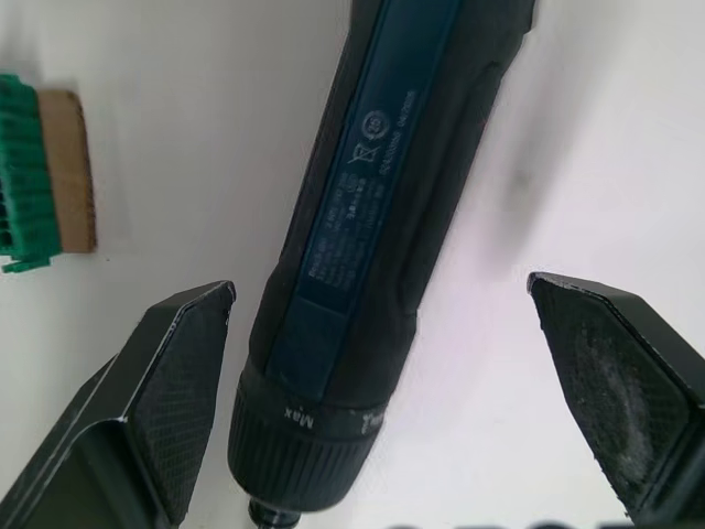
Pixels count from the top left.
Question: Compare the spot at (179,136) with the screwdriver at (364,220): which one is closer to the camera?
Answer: The screwdriver at (364,220)

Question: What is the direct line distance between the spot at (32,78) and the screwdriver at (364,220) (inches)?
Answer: 4.1 inches

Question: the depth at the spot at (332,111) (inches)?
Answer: 3.5 inches

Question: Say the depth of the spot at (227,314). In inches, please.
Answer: 4.1 inches

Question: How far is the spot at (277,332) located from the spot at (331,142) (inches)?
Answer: 1.7 inches

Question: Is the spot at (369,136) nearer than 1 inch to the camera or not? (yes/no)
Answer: No

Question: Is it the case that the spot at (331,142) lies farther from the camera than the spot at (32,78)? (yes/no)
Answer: No

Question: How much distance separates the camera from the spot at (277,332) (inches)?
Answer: 3.7 inches

